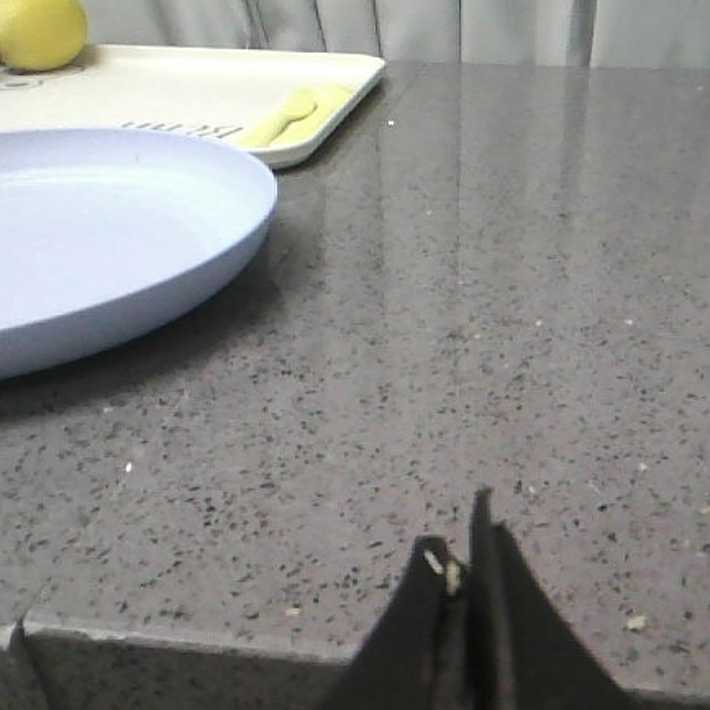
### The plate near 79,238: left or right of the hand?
left

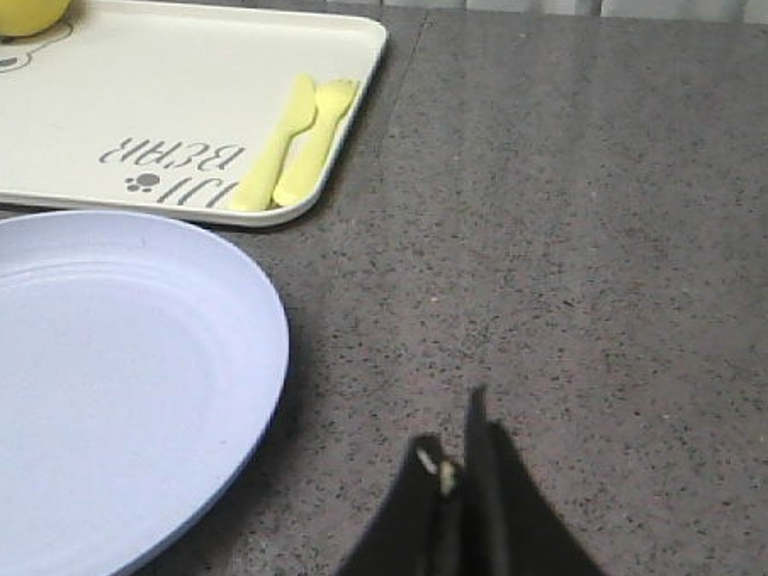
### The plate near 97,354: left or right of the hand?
left

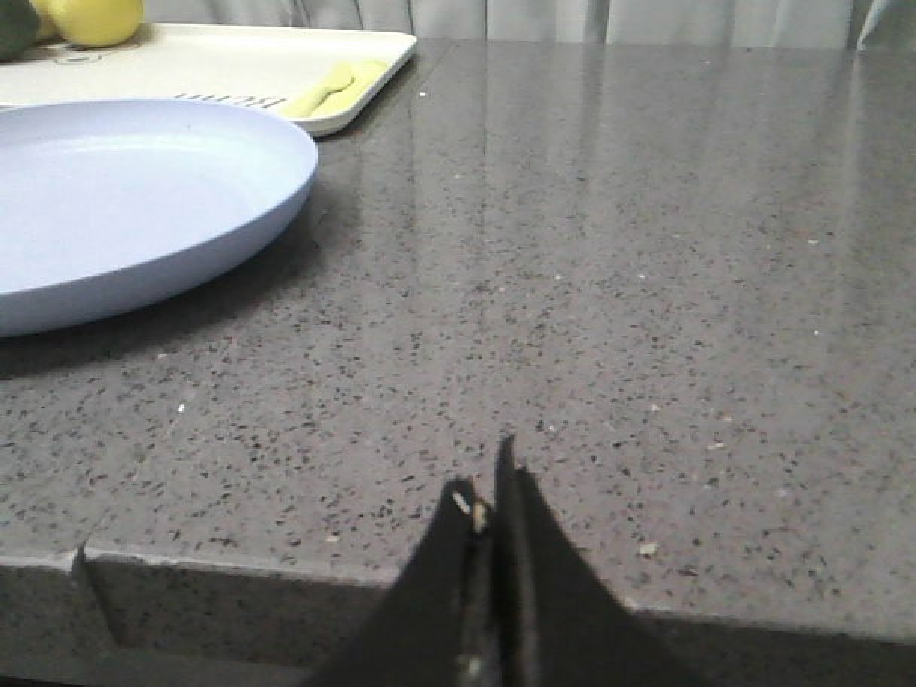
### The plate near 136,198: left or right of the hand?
left

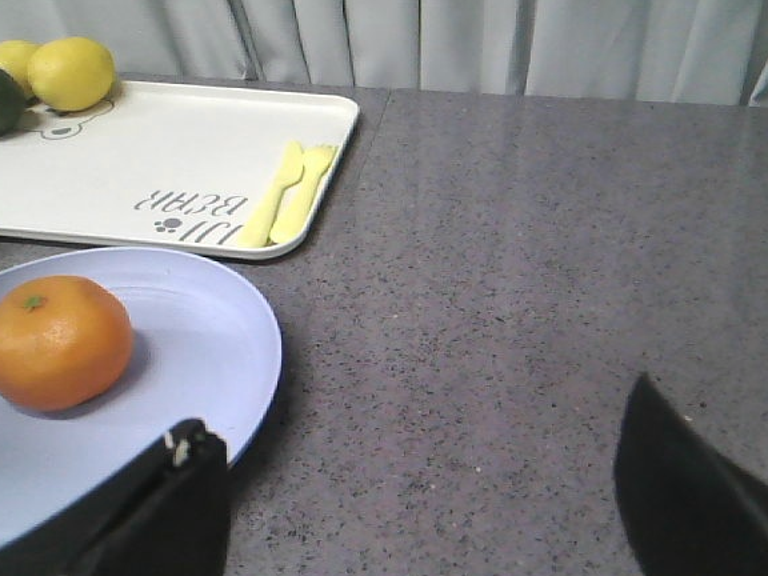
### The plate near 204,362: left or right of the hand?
left

